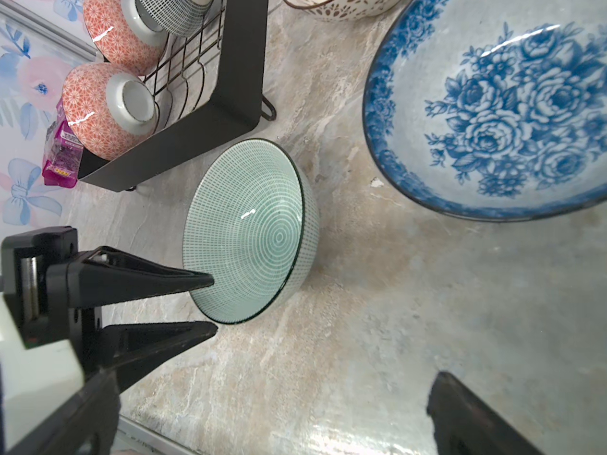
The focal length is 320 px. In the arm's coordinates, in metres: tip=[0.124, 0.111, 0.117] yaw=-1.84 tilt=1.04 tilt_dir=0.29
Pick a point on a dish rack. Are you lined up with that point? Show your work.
Dish rack: pixel (206, 117)
Where the gripper would land if it went straight down: (423, 367)
Error right in the picture ≈ -0.128 m
Error up in the picture ≈ 0.174 m
Picture right, in the arm's axes = (cos(yaw), sin(yaw)) = (cos(-1.84), sin(-1.84)) = (-0.266, -0.964)
Picture up, in the arm's axes = (-sin(yaw), cos(yaw)) = (0.964, -0.266)
Move = error right * picture right + error up * picture up = -0.128 * (-0.266, -0.964) + 0.174 * (0.964, -0.266) = (0.202, 0.077) m
New position = tip + move = (0.124, 0.111) + (0.202, 0.077) = (0.326, 0.188) m
Length of the move = sqrt(0.202^2 + 0.077^2) = 0.216 m
Lined up (within 0.02 m)? 0.216 >= 0.02, so no
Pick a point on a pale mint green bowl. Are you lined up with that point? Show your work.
Pale mint green bowl: pixel (251, 221)
Where the gripper would land if it went straight down: (423, 367)
Error right in the picture ≈ -0.116 m
Error up in the picture ≈ 0.097 m
Picture right, in the arm's axes = (cos(yaw), sin(yaw)) = (cos(-1.84), sin(-1.84)) = (-0.266, -0.964)
Picture up, in the arm's axes = (-sin(yaw), cos(yaw)) = (0.964, -0.266)
Move = error right * picture right + error up * picture up = -0.116 * (-0.266, -0.964) + 0.097 * (0.964, -0.266) = (0.124, 0.086) m
New position = tip + move = (0.124, 0.111) + (0.124, 0.086) = (0.248, 0.197) m
Length of the move = sqrt(0.124^2 + 0.086^2) = 0.151 m
Lined up (within 0.02 m)? 0.151 >= 0.02, so no
